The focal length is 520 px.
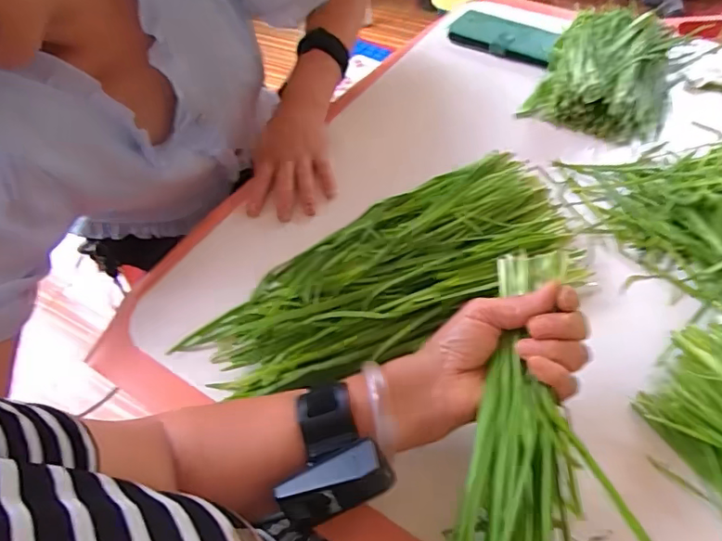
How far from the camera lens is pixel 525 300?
0.347 metres

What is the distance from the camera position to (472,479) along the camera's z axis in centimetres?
31.9

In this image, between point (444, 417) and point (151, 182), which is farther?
point (151, 182)

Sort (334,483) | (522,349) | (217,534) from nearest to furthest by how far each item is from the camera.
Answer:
1. (217,534)
2. (334,483)
3. (522,349)

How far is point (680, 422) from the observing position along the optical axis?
36.7cm

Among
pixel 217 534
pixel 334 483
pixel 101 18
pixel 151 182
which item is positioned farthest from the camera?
pixel 151 182

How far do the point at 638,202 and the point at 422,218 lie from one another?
235mm

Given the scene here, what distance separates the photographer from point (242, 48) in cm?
59.2

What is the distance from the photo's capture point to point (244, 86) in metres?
0.617

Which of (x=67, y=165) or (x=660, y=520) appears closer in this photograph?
(x=660, y=520)

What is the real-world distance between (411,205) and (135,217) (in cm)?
44.1

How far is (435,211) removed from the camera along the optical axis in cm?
47.1

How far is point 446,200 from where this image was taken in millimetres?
475

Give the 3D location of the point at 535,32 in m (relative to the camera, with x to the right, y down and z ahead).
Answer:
(0.243, -0.327, 0.726)

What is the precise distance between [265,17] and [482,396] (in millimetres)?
504

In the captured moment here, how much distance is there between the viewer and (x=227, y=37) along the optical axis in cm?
57.5

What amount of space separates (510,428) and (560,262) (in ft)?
0.392

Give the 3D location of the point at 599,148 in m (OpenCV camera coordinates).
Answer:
(0.276, -0.139, 0.600)

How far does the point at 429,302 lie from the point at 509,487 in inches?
6.44

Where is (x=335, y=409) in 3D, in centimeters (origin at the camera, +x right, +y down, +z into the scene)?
(-1.7, 9.3, 33.9)

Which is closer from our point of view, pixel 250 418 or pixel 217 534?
pixel 217 534

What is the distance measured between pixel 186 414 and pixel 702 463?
0.368 metres

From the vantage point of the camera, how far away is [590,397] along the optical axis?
41.2cm
